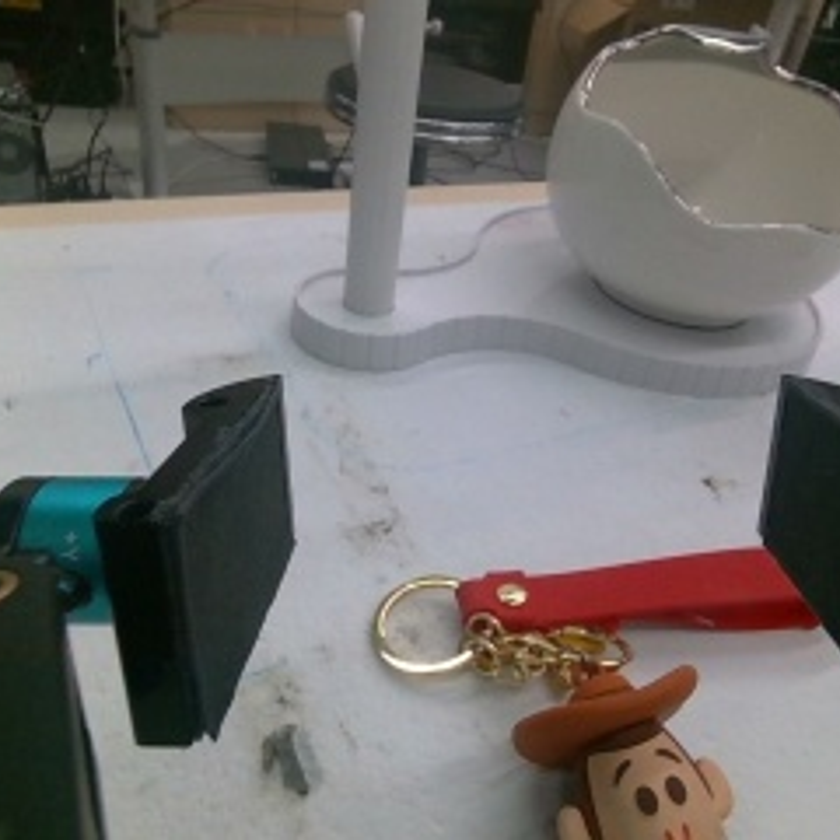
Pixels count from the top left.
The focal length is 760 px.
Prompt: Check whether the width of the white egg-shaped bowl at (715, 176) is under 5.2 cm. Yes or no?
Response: no

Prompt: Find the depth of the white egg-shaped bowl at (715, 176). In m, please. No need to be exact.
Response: about 0.37 m

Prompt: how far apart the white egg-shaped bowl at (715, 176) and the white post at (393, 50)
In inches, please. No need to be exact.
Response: about 8 in

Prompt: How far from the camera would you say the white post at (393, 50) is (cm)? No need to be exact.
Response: about 25 cm

